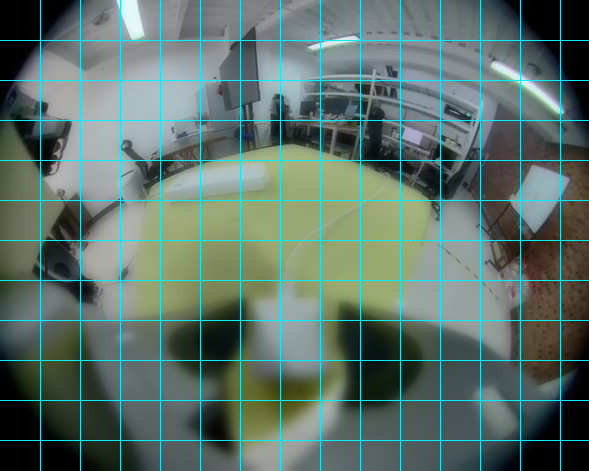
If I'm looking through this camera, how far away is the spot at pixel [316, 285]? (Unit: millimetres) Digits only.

141

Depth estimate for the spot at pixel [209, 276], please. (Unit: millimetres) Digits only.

139

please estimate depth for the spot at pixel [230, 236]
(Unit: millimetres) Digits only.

181

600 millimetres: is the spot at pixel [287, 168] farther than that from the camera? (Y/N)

N

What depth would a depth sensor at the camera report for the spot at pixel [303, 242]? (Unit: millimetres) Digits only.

176

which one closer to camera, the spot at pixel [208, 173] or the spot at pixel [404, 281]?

spot at pixel [404, 281]

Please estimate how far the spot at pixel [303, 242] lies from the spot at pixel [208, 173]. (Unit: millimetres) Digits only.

258

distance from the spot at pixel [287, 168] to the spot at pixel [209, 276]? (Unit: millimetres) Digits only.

320

